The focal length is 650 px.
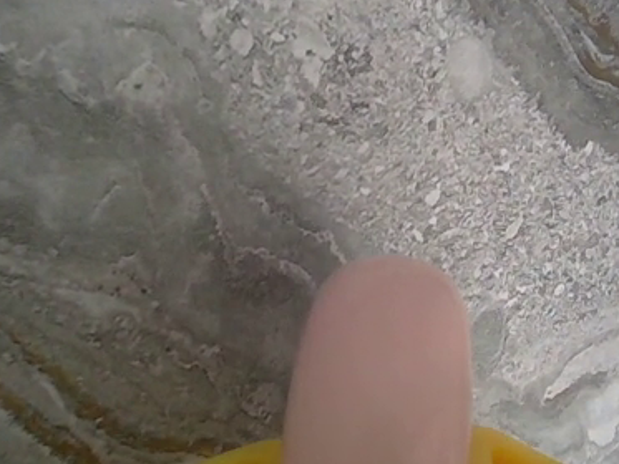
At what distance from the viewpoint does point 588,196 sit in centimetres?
14.9

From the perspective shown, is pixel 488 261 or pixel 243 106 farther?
pixel 488 261

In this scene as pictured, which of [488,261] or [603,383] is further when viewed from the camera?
[603,383]

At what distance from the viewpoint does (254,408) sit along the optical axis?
110mm

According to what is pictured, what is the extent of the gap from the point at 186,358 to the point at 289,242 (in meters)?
0.025

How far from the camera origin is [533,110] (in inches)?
5.46

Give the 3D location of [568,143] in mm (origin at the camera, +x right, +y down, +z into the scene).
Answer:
(59, -20, 145)

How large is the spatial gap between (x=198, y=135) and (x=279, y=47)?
2.1cm

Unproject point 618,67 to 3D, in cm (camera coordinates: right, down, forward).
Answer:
(7.4, -4.0, 15.2)

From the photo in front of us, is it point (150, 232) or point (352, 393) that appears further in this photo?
point (150, 232)

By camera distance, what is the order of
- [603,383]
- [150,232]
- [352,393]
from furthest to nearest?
1. [603,383]
2. [150,232]
3. [352,393]

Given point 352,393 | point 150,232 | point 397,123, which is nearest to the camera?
point 352,393

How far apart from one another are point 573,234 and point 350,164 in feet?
0.207

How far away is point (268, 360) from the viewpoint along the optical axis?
0.364ft

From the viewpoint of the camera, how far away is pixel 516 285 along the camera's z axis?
0.457 feet

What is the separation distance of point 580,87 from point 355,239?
0.228 ft

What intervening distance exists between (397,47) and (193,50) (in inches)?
1.55

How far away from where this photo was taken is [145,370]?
0.101 m

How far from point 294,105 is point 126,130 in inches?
1.12

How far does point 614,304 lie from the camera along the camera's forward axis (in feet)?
0.514

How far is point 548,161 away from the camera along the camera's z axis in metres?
0.142

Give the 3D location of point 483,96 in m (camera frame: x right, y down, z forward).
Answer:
(0.036, -0.028, 0.131)

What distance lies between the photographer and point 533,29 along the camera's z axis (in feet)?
0.449
